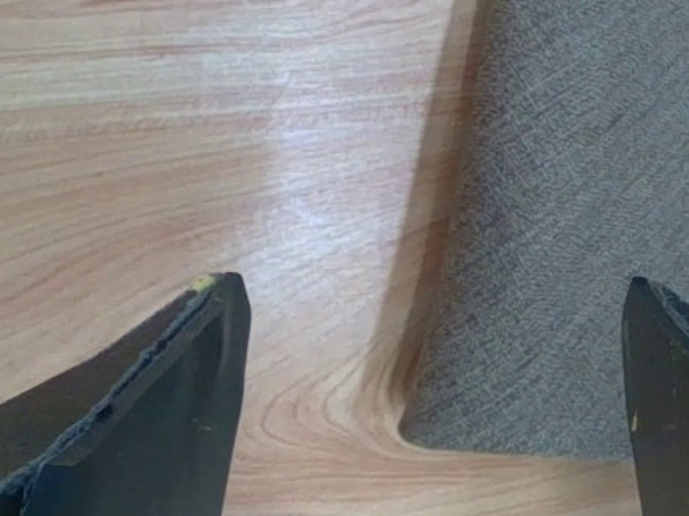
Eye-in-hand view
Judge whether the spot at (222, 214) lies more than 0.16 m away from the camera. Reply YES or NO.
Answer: YES
